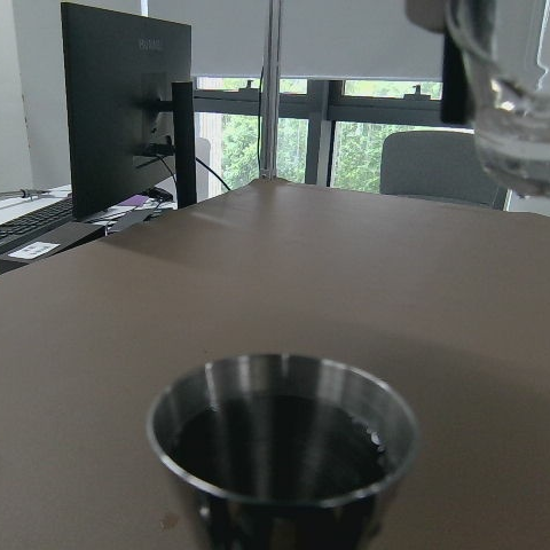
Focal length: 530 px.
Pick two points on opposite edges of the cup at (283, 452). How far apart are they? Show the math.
Physical span ≈ 4.5 cm
Endpoints: (155, 452), (415, 452)
Apparent span = 415 − 155 = 260 px
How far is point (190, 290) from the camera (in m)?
0.68
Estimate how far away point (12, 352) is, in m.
0.53
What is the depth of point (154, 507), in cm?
35.0
